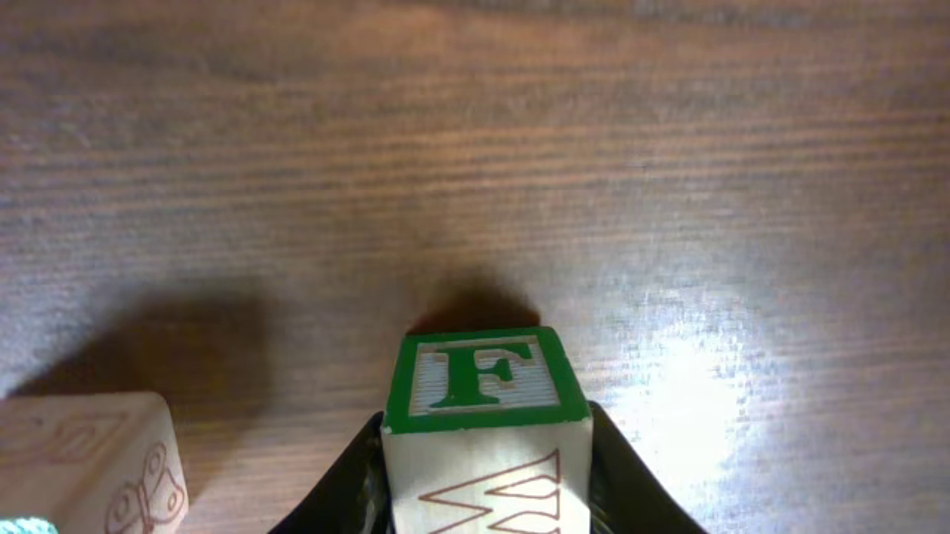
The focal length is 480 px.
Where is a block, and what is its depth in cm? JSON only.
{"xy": [486, 432], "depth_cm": 6.9}
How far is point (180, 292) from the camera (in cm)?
8.8
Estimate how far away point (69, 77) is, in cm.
7.5
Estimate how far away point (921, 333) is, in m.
0.108
